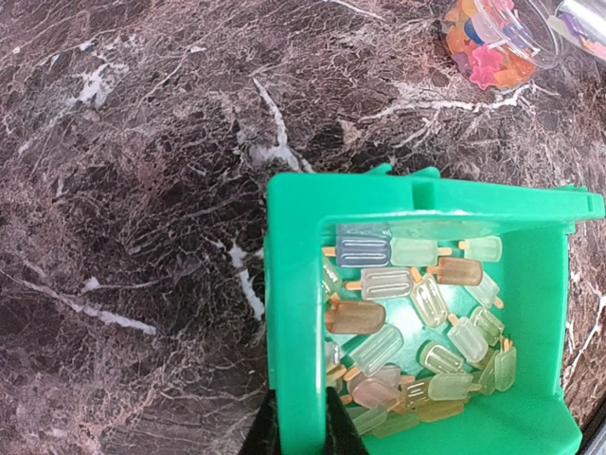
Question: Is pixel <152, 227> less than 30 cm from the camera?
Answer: yes

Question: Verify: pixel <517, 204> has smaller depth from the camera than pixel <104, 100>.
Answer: yes

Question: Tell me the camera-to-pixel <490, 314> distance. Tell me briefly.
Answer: Its depth is about 16.1 cm.

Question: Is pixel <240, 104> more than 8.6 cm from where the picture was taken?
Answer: yes

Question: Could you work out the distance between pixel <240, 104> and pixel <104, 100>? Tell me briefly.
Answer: About 7.9 cm, straight-line.

